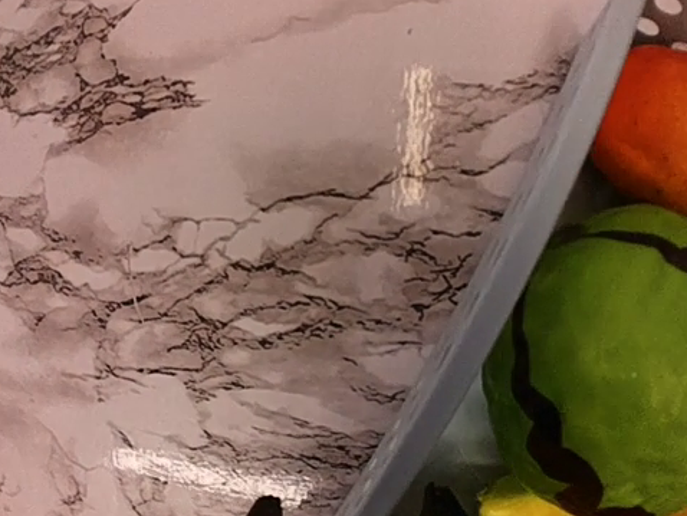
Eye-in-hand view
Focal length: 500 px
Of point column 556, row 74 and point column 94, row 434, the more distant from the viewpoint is point column 94, row 434.
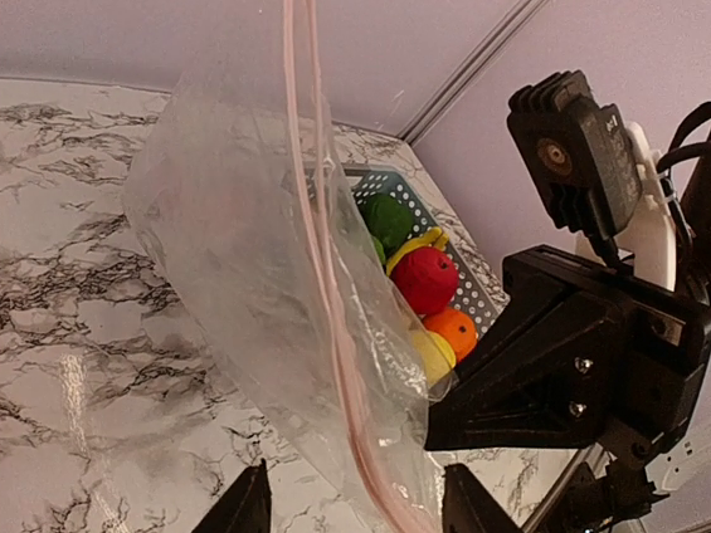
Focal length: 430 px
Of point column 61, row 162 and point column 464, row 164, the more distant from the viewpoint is point column 464, row 164.
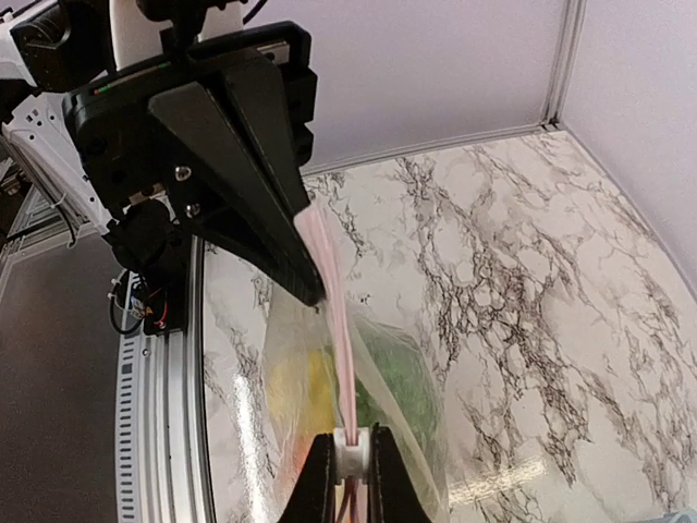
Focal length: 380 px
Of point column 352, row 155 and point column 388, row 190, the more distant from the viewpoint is point column 352, row 155.
